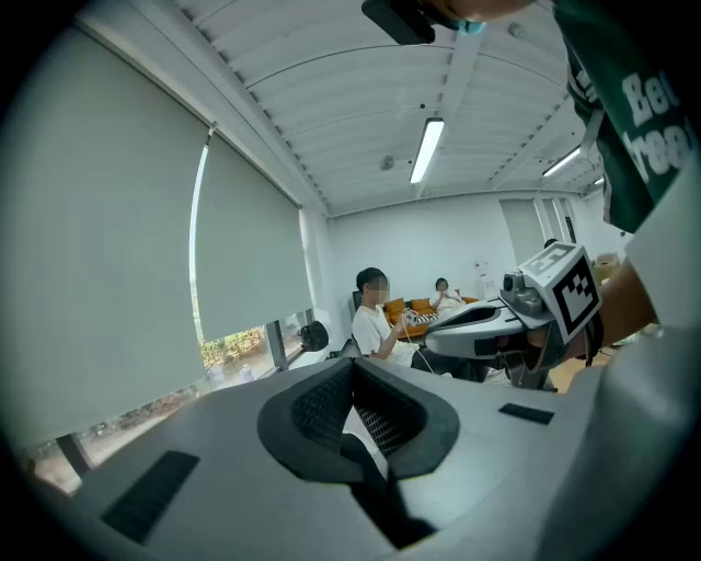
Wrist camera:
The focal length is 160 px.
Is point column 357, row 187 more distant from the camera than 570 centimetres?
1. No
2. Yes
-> 1. No
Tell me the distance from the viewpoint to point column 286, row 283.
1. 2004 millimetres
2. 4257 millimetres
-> 1. 2004 millimetres
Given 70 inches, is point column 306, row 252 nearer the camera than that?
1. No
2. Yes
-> 1. No
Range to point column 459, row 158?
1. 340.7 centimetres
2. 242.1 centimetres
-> 2. 242.1 centimetres
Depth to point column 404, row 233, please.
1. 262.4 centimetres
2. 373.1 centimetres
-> 2. 373.1 centimetres
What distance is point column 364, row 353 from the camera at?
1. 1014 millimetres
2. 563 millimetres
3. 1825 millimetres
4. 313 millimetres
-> 1. 1014 millimetres
